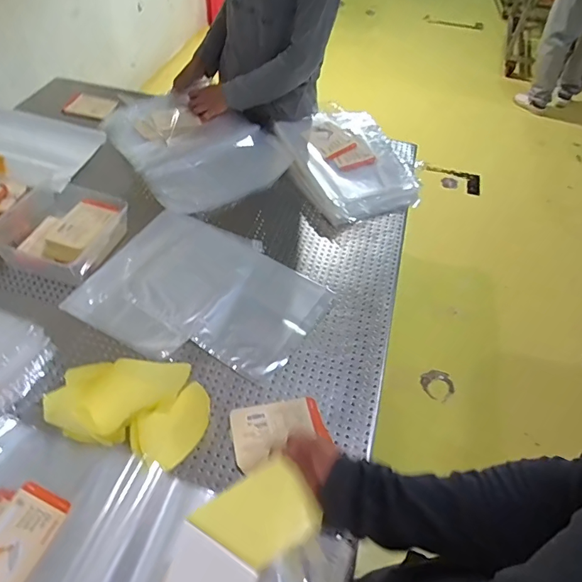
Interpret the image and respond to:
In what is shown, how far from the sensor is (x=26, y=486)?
0.520 meters

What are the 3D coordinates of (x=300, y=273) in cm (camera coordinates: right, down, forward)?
(1.7, -3.3, 81.8)

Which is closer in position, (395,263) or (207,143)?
(395,263)

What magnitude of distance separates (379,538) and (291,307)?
16.09 inches

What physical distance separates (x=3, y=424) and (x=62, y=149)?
0.699 m

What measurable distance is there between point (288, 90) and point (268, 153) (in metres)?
0.190

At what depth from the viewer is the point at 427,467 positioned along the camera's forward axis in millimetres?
1565

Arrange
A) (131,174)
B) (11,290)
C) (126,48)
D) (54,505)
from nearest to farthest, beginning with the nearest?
(54,505) < (11,290) < (131,174) < (126,48)

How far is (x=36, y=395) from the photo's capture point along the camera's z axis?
0.608 metres

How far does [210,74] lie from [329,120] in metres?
0.388

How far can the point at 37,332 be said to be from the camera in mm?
670

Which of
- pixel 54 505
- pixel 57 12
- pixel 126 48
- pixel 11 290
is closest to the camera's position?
pixel 54 505

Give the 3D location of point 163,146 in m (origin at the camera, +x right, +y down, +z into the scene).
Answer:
(-0.313, -0.354, 1.037)

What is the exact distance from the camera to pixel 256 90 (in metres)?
1.097

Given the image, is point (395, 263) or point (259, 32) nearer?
point (395, 263)

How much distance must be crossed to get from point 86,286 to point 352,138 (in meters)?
0.675

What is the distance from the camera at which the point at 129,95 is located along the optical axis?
113.0 centimetres

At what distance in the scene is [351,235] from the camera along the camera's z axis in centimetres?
90.5

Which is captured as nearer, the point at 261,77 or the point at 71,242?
the point at 71,242

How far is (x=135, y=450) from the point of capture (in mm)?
558

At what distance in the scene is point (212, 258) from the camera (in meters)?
0.822

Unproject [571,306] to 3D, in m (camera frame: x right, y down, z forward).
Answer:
(1.497, 0.083, 2.421)

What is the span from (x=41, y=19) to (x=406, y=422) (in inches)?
91.59
